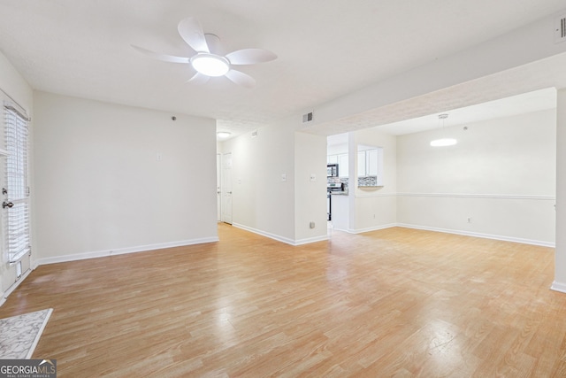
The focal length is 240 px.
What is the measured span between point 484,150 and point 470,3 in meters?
4.61

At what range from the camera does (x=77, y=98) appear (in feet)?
12.2

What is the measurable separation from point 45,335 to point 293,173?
3.71 meters

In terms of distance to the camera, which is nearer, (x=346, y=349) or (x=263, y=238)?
(x=346, y=349)

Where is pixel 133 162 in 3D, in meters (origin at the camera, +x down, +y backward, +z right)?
(-0.46, -4.15, -2.59)

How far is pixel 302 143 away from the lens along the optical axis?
15.4 ft

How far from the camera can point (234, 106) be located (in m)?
4.12

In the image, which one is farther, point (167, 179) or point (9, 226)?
point (167, 179)

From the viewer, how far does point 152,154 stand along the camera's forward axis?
4.33m

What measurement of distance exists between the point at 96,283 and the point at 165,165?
2.23m

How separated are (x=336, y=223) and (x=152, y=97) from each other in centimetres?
489

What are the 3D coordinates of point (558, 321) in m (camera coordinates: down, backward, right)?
(1.11, -2.01, 2.30)

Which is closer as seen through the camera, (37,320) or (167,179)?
(37,320)

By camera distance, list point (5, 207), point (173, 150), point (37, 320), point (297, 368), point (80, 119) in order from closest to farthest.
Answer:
point (297, 368)
point (37, 320)
point (5, 207)
point (80, 119)
point (173, 150)

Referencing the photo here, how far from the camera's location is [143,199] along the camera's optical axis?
4.25m

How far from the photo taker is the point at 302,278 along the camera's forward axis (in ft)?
9.77

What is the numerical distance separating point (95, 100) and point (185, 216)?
237cm

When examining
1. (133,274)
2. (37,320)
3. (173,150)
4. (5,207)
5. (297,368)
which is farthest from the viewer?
(173,150)

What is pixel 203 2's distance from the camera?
177cm

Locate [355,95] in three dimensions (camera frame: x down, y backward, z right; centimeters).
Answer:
(-135, -346, 104)

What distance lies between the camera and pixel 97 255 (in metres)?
3.86

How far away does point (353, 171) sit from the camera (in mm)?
5750

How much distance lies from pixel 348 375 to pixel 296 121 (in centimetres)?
389
